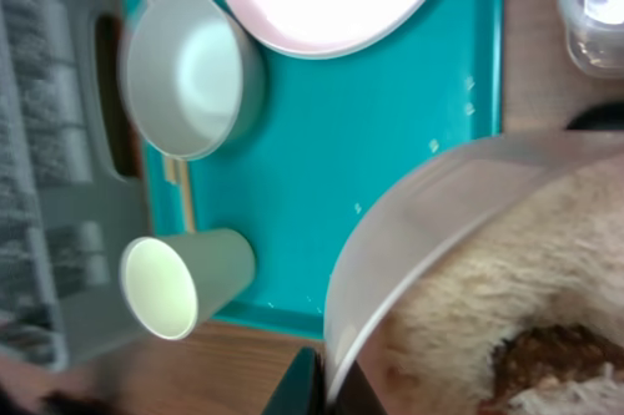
**Question:** What's the depth of the small white cup in this frame? Tell me briefly.
**Answer:** About 0.280 m from the camera.

**Question:** Figure out the length of the small white cup. Tell me briefly.
**Answer:** Around 0.099 m long.

**Question:** Please compute the straight-line distance between the small white cup at (186, 272) and the white bowl at (192, 66). Tell me briefly.
**Answer:** Just about 0.180 m.

**Question:** Looking at the small white cup, how wide is it? Answer in a sentence.
**Answer:** That'd be about 0.069 m.

**Question:** How far away from the viewer does the white bowl at (192, 66) sit? Tell me briefly.
**Answer:** Roughly 0.343 m.

